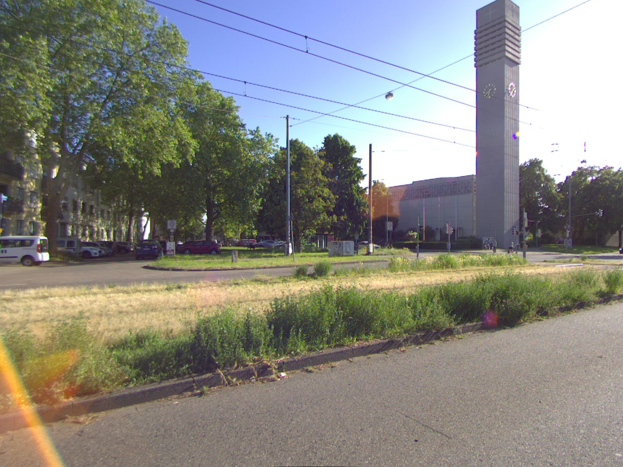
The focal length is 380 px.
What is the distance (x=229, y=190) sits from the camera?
41.7 m

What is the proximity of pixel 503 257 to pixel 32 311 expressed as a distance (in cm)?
2123

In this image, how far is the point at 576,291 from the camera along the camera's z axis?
8.60 meters

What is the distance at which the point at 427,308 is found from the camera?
6367 millimetres

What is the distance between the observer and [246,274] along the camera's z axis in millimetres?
15098

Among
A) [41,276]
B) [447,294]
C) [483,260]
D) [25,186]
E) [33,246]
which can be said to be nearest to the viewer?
[447,294]

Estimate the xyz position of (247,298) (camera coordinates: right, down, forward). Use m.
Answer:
(-1.42, 1.40, 8.59)

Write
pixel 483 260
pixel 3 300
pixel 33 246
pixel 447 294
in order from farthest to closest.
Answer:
pixel 33 246 → pixel 483 260 → pixel 3 300 → pixel 447 294

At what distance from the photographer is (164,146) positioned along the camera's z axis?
2984 centimetres

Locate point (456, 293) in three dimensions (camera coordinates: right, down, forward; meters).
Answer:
(2.64, 1.05, 6.95)

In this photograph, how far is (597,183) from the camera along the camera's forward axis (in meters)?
68.8

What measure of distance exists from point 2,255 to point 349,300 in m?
26.3

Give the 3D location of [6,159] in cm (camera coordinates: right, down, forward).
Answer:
(-2507, -585, 3186)

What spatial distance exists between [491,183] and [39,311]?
221 feet

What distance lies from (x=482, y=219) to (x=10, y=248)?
6312 cm

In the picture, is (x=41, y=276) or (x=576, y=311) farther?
(x=41, y=276)

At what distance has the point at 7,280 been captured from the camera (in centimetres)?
1398

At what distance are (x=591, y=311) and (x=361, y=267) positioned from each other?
8807 mm

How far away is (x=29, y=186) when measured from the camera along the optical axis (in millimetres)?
37759

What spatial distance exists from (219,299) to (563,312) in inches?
280

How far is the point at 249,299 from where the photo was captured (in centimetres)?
832

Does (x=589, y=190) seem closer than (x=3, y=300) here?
No

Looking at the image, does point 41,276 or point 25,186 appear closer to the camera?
point 41,276
